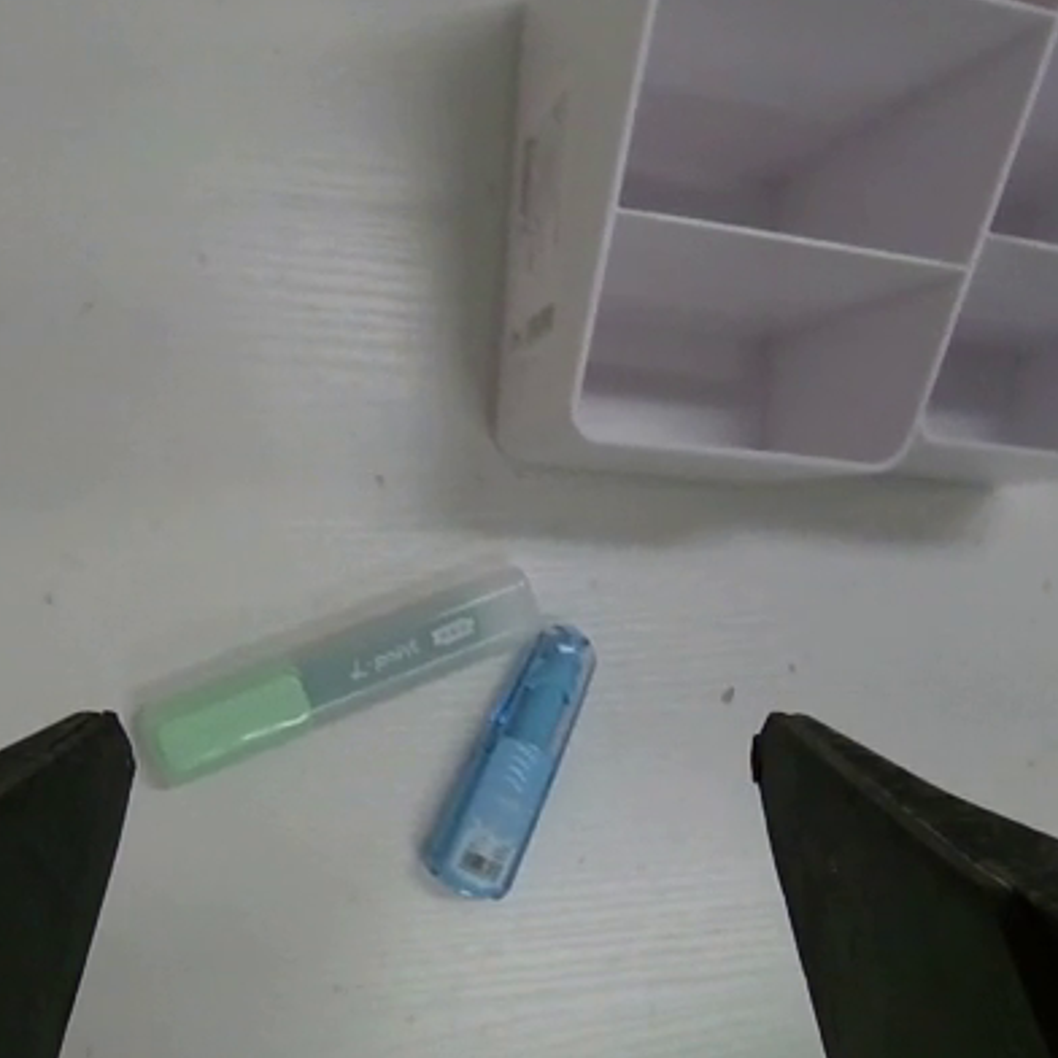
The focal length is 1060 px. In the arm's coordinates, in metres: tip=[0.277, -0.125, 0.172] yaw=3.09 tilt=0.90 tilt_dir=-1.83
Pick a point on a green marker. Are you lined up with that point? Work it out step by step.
Green marker: at (287, 686)
Where the gripper would land if it went straight down: (325, 671)
Error right in the picture ≈ -0.011 m
Error up in the picture ≈ -0.005 m
Picture right, in the arm's axes = (cos(yaw), sin(yaw)) = (cos(3.09), sin(3.09)) = (-0.999, 0.052)
Picture up, in the arm's axes = (-sin(yaw), cos(yaw)) = (-0.052, -0.999)
Move = error right × picture right + error up × picture up = -0.011 × (-0.999, 0.052) + (-0.005) × (-0.052, -0.999) = (0.011, 0.004) m
Target = tip + move = (0.277, -0.125) + (0.011, 0.004) = (0.288, -0.121) m
Length of the move = √(0.011² + 0.004²) = 0.012 m
Lined up (within 0.02 m)? 0.012 < 0.02, so yes
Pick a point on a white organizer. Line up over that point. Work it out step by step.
White organizer: at (927, 214)
Where the gripper would land if it went straight down: (325, 671)
Error right in the picture ≈ 0.144 m
Error up in the picture ≈ 0.116 m
Picture right, in the arm's axes = (cos(yaw), sin(yaw)) = (cos(3.09), sin(3.09)) = (-0.999, 0.052)
Picture up, in the arm's axes = (-sin(yaw), cos(yaw)) = (-0.052, -0.999)
Move = error right × picture right + error up × picture up = 0.144 × (-0.999, 0.052) + 0.116 × (-0.052, -0.999) = (-0.150, -0.108) m
Target = tip + move = (0.277, -0.125) + (-0.150, -0.108) = (0.127, -0.233) m
Length of the move = √((-0.150)² + (-0.108)²) = 0.185 m
Lined up already (within 0.02 m)? 0.185 ≥ 0.02, so no
